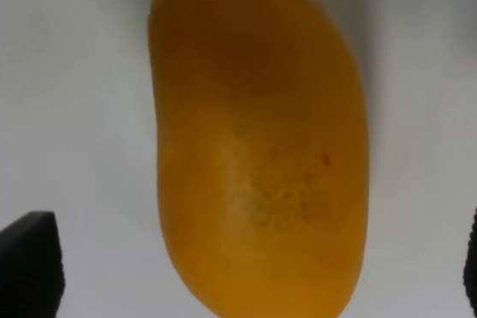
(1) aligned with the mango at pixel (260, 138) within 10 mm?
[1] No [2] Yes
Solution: [1] No
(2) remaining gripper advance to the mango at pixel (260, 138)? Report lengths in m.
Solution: 0.009 m
